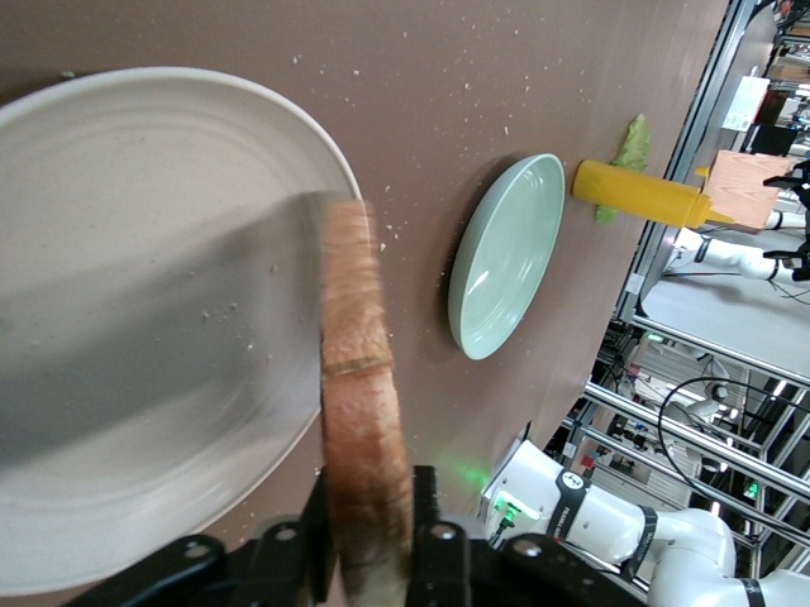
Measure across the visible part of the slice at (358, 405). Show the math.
Actual size ≈ 2.0 cm
Edge pixels: (321, 409), (398, 401)
Apparent size = sqrt((398 - 321)^2 + (409 - 401)^2) = 77 px
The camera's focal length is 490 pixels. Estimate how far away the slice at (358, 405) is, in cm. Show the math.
Depth = focal length * actual size / apparent size = 490 * 2.0 / 77 = 12.7 cm
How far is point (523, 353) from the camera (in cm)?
74.4
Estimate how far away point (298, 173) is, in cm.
22.6
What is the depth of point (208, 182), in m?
0.193
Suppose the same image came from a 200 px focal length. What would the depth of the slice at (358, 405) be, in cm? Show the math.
Depth = focal length * actual size / apparent size = 200 * 2.0 / 77 = 5.2 cm
